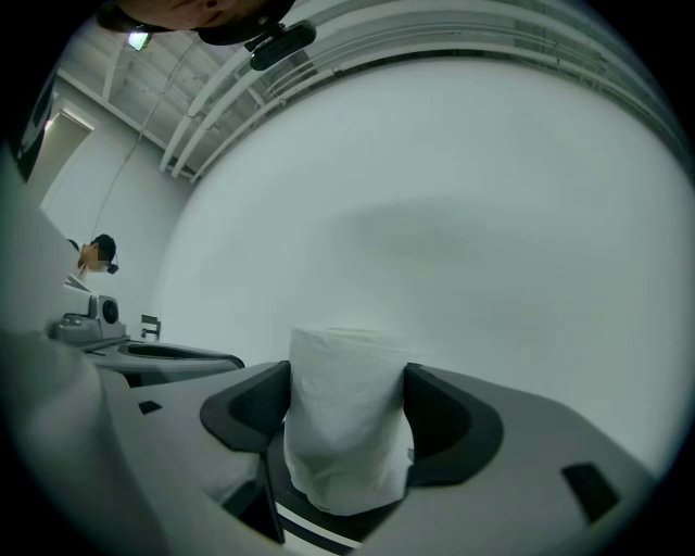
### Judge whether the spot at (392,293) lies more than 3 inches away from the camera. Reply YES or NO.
YES

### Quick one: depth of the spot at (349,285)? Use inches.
~7.2 inches

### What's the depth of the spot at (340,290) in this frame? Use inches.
~7.2 inches

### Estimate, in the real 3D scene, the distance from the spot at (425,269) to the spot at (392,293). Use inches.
~1.6 inches

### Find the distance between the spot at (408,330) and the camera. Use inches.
~5.8 inches

